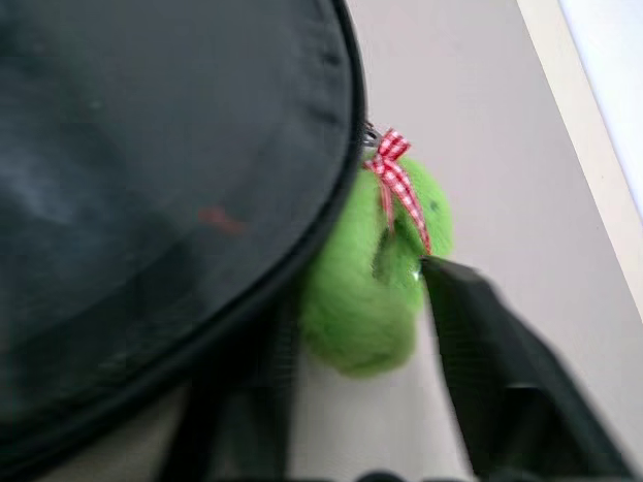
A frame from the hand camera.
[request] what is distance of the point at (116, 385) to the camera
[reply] 7.0 cm
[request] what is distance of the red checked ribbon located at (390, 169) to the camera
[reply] 10.1 cm
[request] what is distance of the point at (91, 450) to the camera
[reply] 7.8 cm
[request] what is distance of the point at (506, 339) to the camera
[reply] 6.8 cm
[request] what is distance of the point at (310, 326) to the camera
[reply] 8.1 cm
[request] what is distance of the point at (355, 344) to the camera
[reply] 8.0 cm
